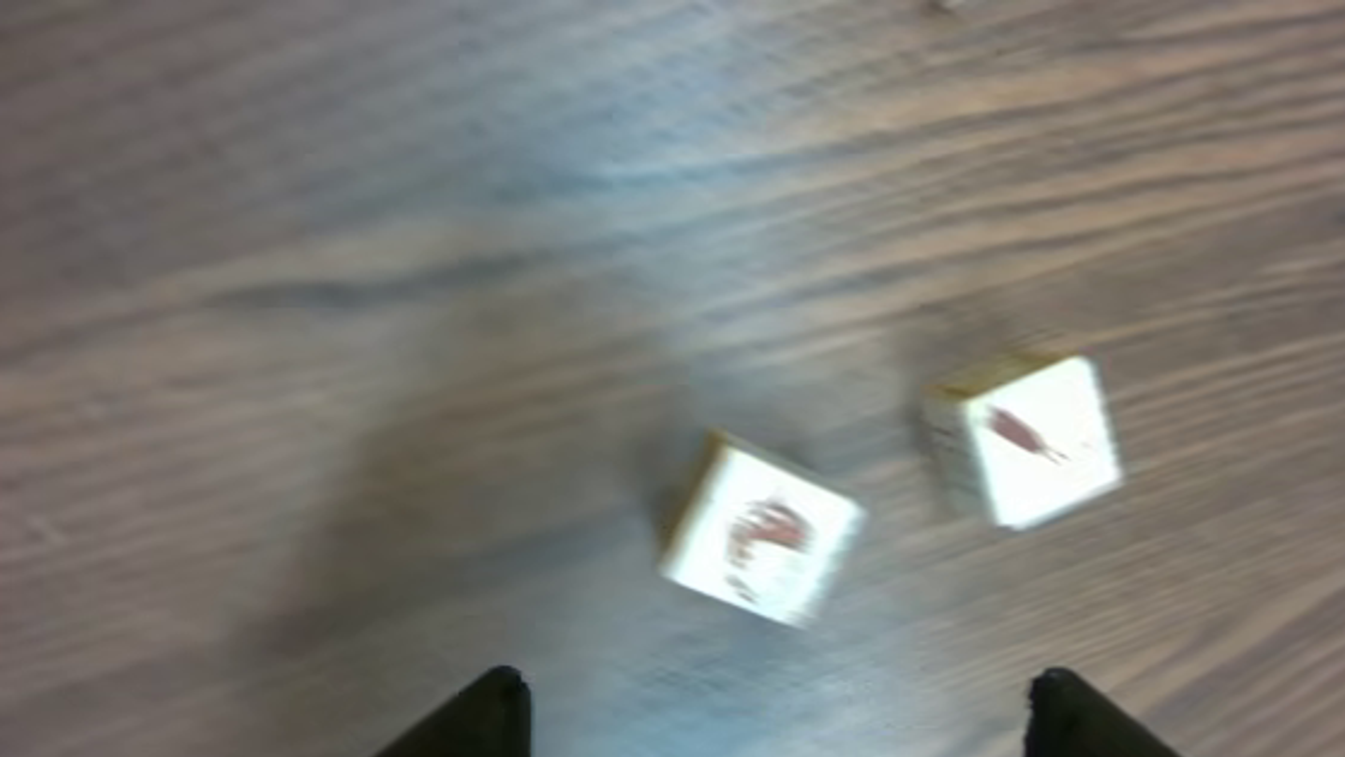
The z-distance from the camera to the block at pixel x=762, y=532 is 16 centimetres.
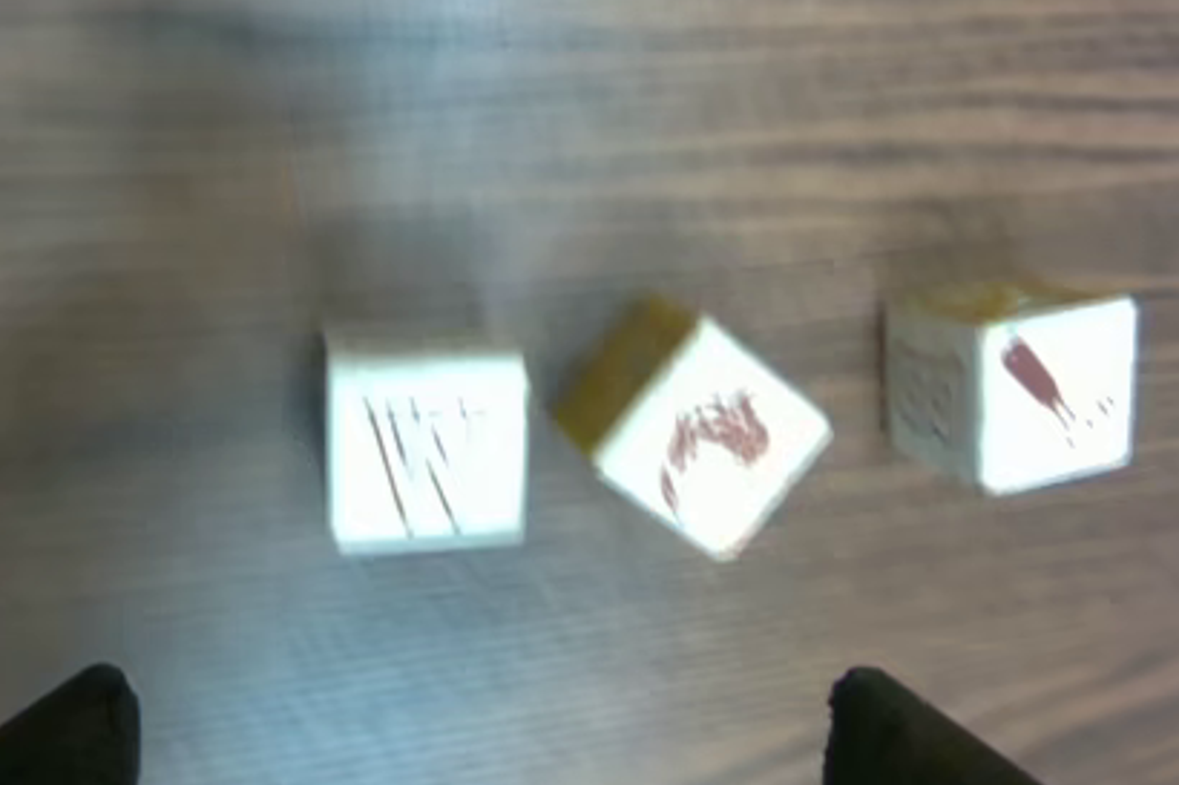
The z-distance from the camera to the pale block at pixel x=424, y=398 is 14 centimetres.
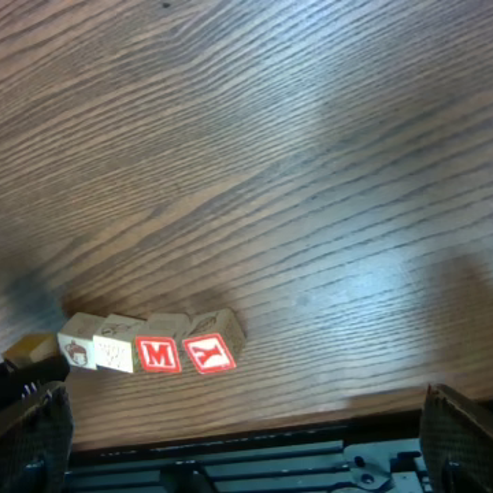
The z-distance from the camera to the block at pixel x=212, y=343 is 30 centimetres.
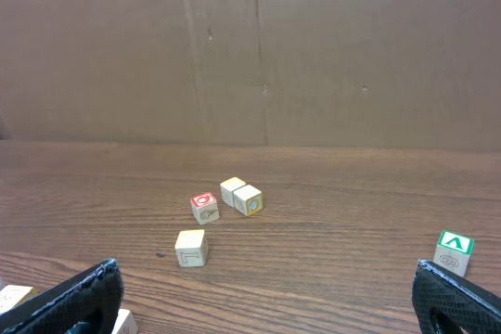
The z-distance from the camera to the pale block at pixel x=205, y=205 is 42 centimetres.
